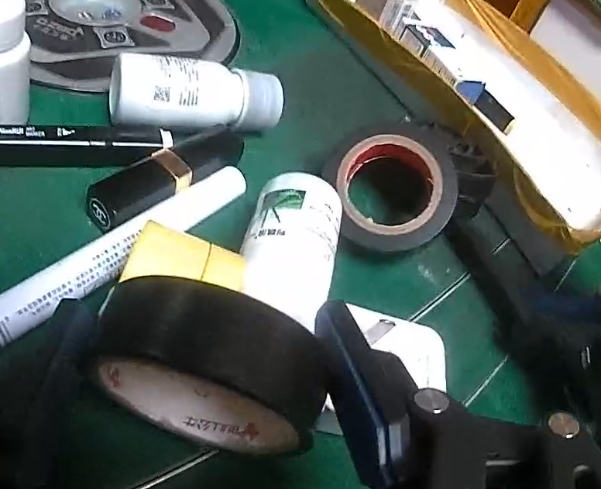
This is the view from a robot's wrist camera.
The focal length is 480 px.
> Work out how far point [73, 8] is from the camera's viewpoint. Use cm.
about 22.8cm
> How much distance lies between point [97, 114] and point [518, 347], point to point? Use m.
about 0.221m
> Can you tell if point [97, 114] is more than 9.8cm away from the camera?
yes
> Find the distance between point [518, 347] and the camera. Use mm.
about 209mm
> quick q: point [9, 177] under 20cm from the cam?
yes
